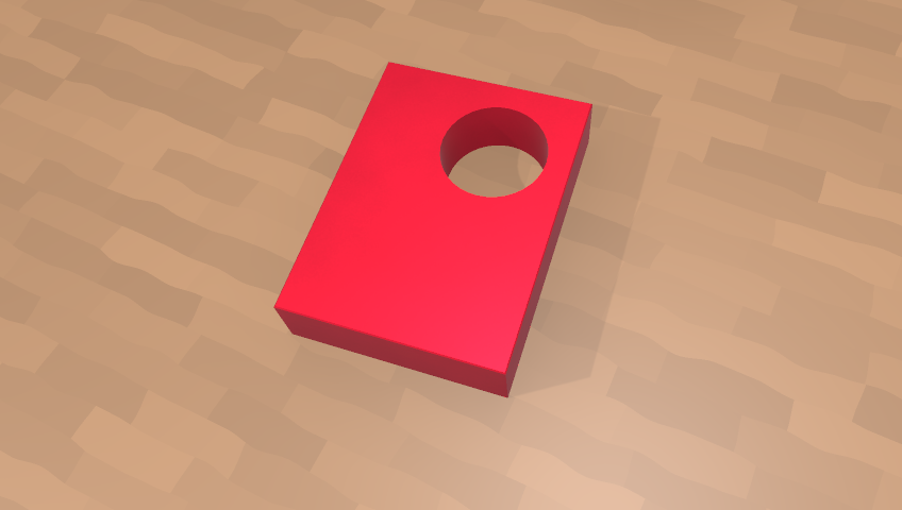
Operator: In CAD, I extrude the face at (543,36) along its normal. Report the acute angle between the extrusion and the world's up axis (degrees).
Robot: 0
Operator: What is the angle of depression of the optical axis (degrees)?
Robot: 62
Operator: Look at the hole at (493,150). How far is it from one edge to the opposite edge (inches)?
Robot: 1.6
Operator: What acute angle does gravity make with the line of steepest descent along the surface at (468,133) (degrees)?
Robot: 0
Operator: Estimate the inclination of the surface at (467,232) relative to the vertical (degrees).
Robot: 90
